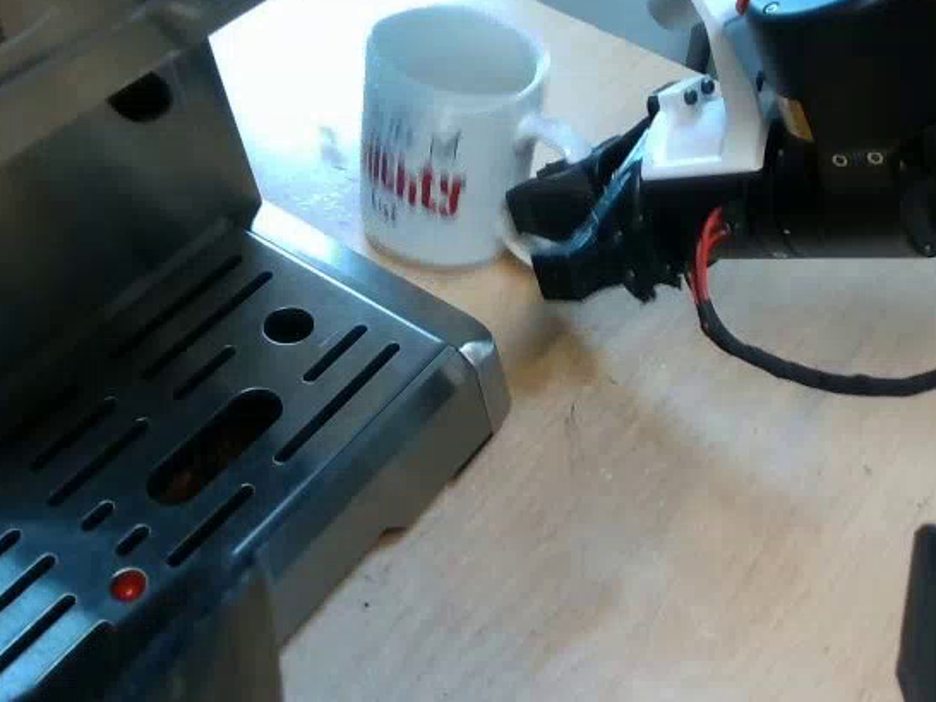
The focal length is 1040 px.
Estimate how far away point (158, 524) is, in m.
0.338
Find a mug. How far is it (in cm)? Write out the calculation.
Location: (450, 136)
Endpoints: (471, 262), (479, 10)
Span in pixels = sqrt((479 - 471)**2 + (262 - 10)**2) = 252 px
True span ~ 11.3 cm
Distance = focal length * true span / span in pixels = 1040 * 11.3 / 252 = 46.6 cm
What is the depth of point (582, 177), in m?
0.418
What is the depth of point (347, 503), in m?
0.357
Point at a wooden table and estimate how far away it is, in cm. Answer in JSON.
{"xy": [732, 514], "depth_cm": 43.0}
